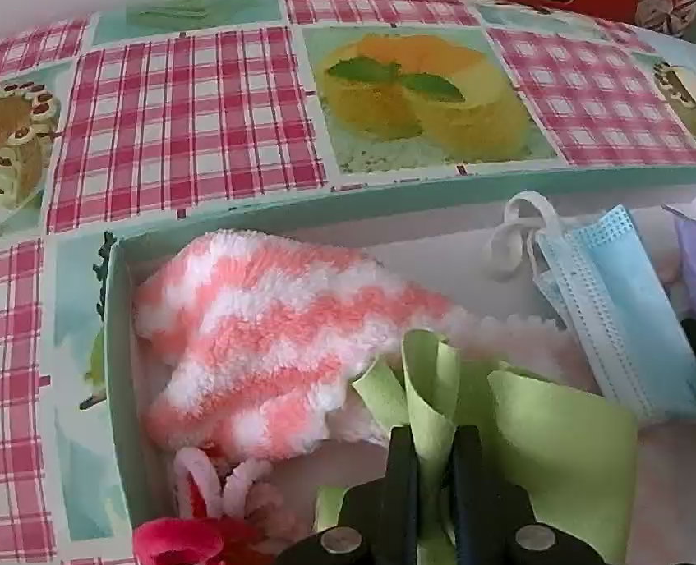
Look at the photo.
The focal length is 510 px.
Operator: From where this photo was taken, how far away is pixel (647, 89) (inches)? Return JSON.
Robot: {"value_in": 11.1}
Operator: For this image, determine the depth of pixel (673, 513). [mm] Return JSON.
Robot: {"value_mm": 143}
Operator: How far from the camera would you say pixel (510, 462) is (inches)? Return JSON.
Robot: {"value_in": 4.0}
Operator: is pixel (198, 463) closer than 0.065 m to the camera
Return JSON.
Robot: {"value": false}
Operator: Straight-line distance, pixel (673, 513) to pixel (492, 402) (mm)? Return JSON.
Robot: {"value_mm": 108}
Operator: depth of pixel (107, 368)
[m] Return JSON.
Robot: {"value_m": 0.125}
